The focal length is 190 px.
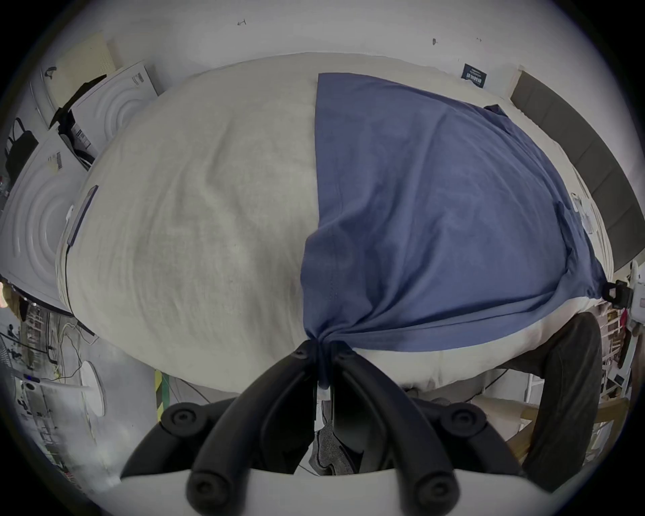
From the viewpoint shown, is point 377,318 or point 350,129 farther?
point 350,129

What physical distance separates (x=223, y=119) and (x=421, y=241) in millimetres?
343

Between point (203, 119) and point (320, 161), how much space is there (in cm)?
28.0

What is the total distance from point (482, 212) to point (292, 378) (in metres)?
0.238

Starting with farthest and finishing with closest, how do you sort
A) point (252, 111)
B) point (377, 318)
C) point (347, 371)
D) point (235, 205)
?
point (252, 111) > point (235, 205) > point (377, 318) > point (347, 371)

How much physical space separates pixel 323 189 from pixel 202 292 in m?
0.142

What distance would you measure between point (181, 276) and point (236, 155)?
0.152 meters

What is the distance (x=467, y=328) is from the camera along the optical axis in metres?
0.137

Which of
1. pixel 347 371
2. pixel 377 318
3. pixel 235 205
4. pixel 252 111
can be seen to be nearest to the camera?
pixel 347 371

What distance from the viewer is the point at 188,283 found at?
0.143 m

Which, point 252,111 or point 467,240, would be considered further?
point 252,111

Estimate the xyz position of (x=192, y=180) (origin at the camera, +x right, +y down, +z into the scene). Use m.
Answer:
(-0.157, -0.095, 0.184)

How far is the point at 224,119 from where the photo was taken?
9.32 inches

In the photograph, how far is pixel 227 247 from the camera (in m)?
0.154

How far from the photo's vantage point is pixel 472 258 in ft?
0.495

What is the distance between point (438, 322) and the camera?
0.137 m

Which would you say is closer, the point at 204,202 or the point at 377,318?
the point at 377,318

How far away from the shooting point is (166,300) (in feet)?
0.459

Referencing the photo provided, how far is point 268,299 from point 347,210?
9.7cm

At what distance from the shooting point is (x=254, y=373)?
135 millimetres

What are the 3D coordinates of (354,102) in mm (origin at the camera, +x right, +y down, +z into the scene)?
(48, -238, 226)

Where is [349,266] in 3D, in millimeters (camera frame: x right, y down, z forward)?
(20, 6, 143)

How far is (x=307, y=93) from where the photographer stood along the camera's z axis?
0.256 m
